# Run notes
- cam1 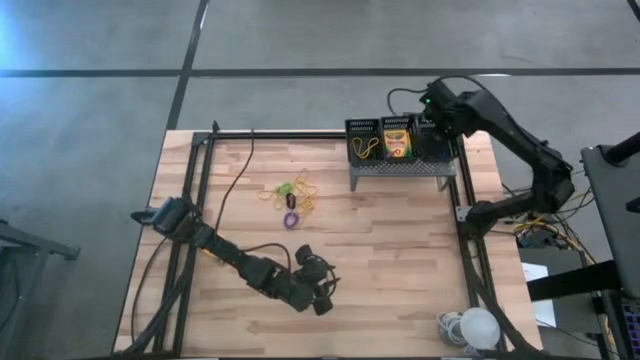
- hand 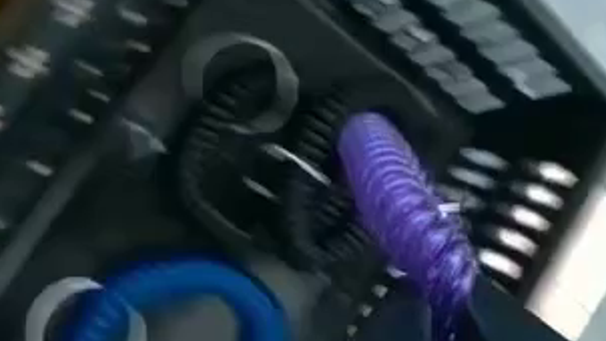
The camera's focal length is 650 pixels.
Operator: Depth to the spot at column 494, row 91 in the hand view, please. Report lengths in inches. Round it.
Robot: It's roughly 7 inches from the lens.
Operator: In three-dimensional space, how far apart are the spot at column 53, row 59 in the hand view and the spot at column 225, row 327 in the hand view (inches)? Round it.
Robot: 3 inches
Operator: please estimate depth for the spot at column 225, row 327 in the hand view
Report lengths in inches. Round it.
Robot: Estimated at 7 inches.
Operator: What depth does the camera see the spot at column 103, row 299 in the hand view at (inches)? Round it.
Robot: Maybe 7 inches.
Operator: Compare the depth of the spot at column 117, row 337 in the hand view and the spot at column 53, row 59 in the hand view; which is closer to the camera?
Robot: Looks like the spot at column 53, row 59 in the hand view.
